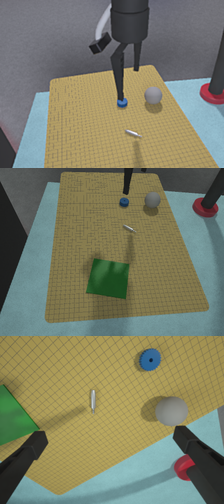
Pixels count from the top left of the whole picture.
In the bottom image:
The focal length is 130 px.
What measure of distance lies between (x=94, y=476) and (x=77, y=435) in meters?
0.142

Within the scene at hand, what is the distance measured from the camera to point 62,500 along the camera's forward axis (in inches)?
15.72

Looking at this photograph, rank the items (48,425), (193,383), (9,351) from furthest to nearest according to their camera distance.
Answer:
1. (48,425)
2. (193,383)
3. (9,351)

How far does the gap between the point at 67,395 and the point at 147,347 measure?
168 mm

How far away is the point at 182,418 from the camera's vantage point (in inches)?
8.64

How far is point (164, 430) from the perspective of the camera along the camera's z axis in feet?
0.974

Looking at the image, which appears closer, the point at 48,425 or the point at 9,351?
the point at 9,351

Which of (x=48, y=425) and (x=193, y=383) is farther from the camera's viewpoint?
(x=48, y=425)

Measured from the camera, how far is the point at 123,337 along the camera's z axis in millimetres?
206

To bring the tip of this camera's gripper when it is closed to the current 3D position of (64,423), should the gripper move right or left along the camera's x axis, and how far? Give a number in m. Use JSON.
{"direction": "left", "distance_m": 0.100}

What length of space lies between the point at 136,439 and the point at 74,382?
7.35 inches

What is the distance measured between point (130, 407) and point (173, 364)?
11.0 centimetres

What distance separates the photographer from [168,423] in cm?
22.9

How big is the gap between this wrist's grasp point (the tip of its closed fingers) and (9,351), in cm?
23.0

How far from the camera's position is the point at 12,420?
25.9 centimetres

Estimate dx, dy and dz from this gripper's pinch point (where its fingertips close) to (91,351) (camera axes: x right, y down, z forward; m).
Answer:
(-0.032, -0.127, 0.107)

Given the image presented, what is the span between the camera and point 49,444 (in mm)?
296

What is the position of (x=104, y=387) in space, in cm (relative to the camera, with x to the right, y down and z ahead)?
(-1.5, -6.2, 24.2)

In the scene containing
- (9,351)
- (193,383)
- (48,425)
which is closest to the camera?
(9,351)

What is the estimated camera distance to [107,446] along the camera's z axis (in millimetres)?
309

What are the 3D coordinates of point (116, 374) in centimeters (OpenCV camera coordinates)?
(0.8, -8.4, 23.2)

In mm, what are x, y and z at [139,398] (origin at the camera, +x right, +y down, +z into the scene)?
(55, -44, 256)

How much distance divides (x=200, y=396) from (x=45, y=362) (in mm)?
304

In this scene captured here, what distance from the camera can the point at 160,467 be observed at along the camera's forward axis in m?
0.355

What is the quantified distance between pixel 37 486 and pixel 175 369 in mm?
453
